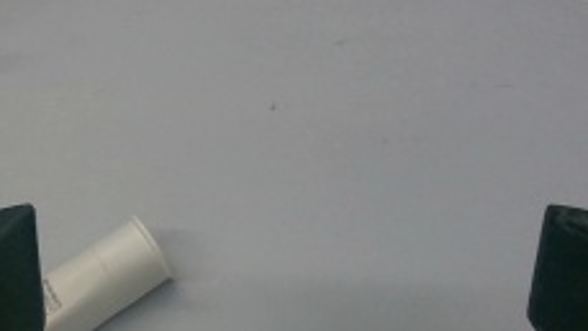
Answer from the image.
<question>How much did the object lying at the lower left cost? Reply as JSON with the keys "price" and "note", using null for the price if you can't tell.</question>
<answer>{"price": null, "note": "I can't tell the price from the photo."}</answer>
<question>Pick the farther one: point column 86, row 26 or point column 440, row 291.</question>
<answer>point column 86, row 26</answer>
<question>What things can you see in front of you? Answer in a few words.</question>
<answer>A white cylinder and two dark gripper fingers.</answer>
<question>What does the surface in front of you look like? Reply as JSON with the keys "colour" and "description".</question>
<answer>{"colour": "light grey", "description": "a plain, flat surface with a few small dark marks"}</answer>
